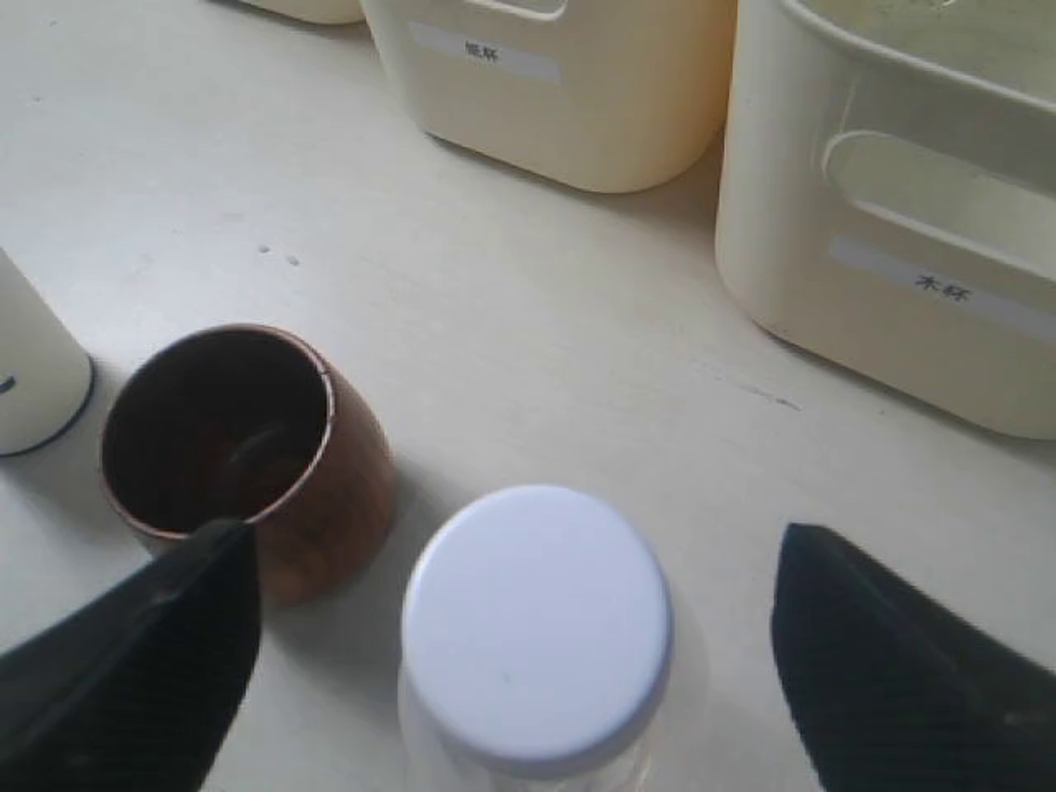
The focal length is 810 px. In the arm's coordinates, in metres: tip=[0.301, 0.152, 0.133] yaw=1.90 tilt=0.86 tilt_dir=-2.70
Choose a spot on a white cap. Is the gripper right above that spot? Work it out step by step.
White cap: at (540, 621)
Spot straight below the gripper: (522, 577)
Offset right in the image ≈ 0.003 m
Offset up in the image ≈ -0.006 m
Image right, in the arm's axes = (cos(yaw), sin(yaw)) = (cos(1.90), sin(1.90)) = (-0.323, 0.946)
Image up, in the arm's axes = (-sin(yaw), cos(yaw)) = (-0.946, -0.323)
Move = offset right × image right + offset up × image up = 0.003 × (-0.323, 0.946) + (-0.006) × (-0.946, -0.323) = (0.005, 0.005) m
New position = tip + move = (0.301, 0.152) + (0.005, 0.005) = (0.306, 0.157) m
Distance to move = √(0.005² + 0.005²) = 0.007 m
Lined up (within 0.02 m)? 0.007 < 0.02, so yes
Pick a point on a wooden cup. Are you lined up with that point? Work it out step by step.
Wooden cup: at (249, 454)
Spot straight below the gripper: (522, 577)
Offset right in the image ≈ -0.106 m
Offset up in the image ≈ 0.074 m
Image right, in the arm's axes = (cos(yaw), sin(yaw)) = (cos(1.90), sin(1.90)) = (-0.323, 0.946)
Image up, in the arm's axes = (-sin(yaw), cos(yaw)) = (-0.946, -0.323)
Move = offset right × image right + offset up × image up = -0.106 × (-0.323, 0.946) + 0.074 × (-0.946, -0.323) = (-0.036, -0.124) m
New position = tip + move = (0.301, 0.152) + (-0.036, -0.124) = (0.265, 0.028) m
Distance to move = √((-0.036)² + (-0.124)²) = 0.129 m
Lined up (within 0.02 m)? 0.129 ≥ 0.02, so no
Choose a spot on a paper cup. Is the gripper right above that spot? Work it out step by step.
Paper cup: at (25, 377)
Spot straight below the gripper: (522, 577)
Offset right in the image ≈ -0.188 m
Offset up in the image ≈ 0.102 m
Image right, in the arm's axes = (cos(yaw), sin(yaw)) = (cos(1.90), sin(1.90)) = (-0.323, 0.946)
Image up, in the arm's axes = (-sin(yaw), cos(yaw)) = (-0.946, -0.323)
Move = offset right × image right + offset up × image up = -0.188 × (-0.323, 0.946) + 0.102 × (-0.946, -0.323) = (-0.036, -0.211) m
New position = tip + move = (0.301, 0.152) + (-0.036, -0.211) = (0.265, -0.059) m
Distance to move = √((-0.036)² + (-0.211)²) = 0.214 m
Lined up (within 0.02 m)? 0.214 ≥ 0.02, so no
